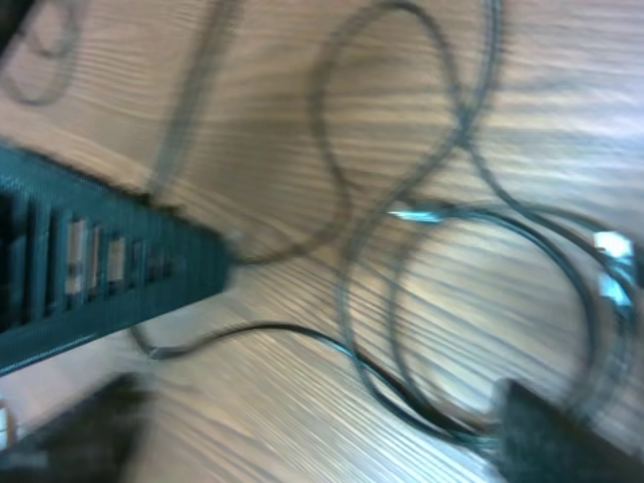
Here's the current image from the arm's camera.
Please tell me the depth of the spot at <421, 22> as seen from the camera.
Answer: 241 mm
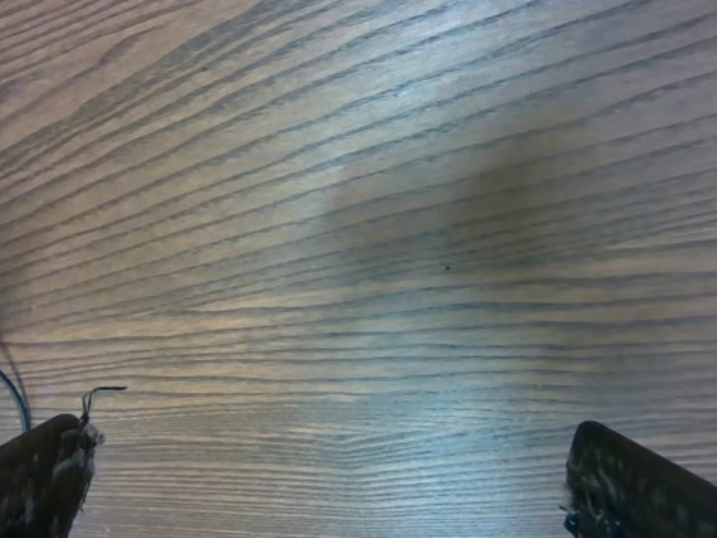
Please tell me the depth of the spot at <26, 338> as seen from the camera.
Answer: 257 mm
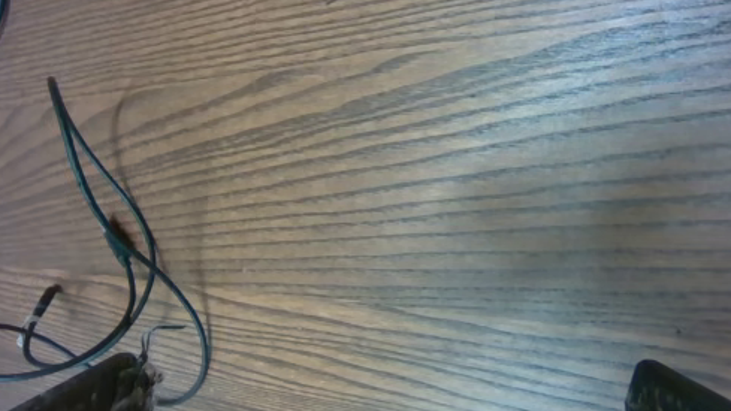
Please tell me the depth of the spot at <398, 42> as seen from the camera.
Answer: 220 mm
